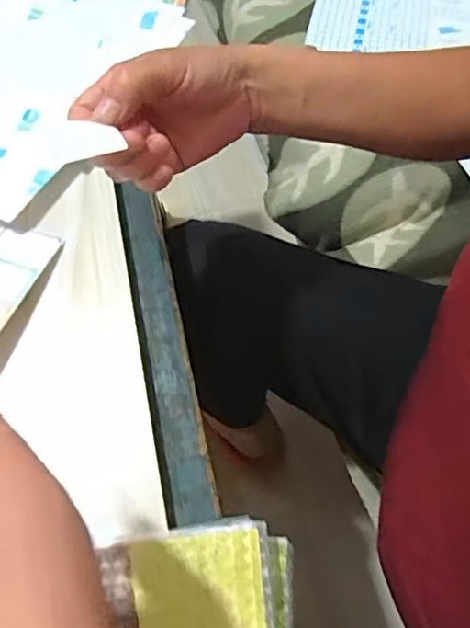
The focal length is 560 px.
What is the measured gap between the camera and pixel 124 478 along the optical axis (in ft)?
1.126

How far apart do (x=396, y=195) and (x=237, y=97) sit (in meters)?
0.332

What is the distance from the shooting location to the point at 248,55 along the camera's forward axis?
1.089 feet

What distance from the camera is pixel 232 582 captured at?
29.7 centimetres

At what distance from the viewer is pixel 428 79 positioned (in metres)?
0.360

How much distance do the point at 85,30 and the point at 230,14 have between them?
345 mm

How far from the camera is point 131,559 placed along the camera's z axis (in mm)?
301

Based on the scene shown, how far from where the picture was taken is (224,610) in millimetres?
295

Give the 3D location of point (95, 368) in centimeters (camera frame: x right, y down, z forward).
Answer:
(-8.9, 3.1, 37.9)

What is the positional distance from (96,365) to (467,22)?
2.102 feet

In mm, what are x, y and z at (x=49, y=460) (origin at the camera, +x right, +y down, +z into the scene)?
(-108, 82, 354)

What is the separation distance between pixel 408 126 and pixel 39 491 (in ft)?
1.028

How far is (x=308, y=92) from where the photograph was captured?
346 millimetres

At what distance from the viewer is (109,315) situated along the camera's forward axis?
38.6 cm

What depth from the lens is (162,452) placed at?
0.356 meters

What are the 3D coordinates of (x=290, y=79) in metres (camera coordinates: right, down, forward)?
(0.036, -0.154, 0.345)

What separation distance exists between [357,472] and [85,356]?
35.6 cm
